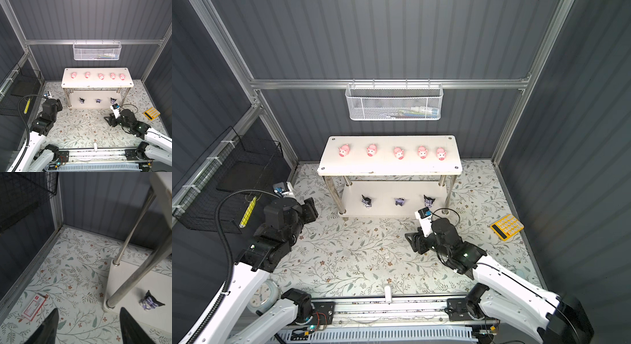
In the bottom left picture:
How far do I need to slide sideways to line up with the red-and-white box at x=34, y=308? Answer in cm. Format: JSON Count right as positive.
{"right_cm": -18}
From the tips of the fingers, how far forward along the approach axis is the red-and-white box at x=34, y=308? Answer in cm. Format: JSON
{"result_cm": 16}
